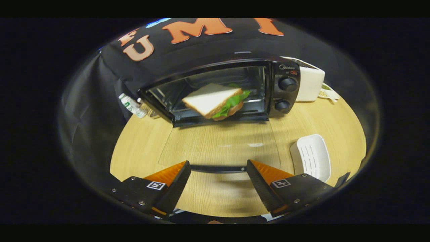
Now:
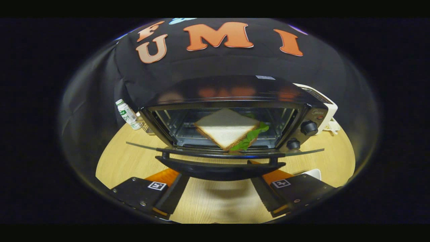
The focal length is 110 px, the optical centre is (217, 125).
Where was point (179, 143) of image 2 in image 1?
[177, 117]
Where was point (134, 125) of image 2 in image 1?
[139, 113]
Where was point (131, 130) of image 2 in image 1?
[137, 119]
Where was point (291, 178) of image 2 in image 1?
on the gripper
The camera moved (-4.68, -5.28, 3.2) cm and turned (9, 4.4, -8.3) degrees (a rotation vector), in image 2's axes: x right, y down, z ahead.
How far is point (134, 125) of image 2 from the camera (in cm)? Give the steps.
Match in image 1: (139, 113)
Lens distortion: too large to triangulate
Depth ≈ 46.0 cm
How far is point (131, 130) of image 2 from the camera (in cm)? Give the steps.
Match in image 1: (137, 119)
Lens distortion: too large to triangulate
Depth ≈ 47.0 cm
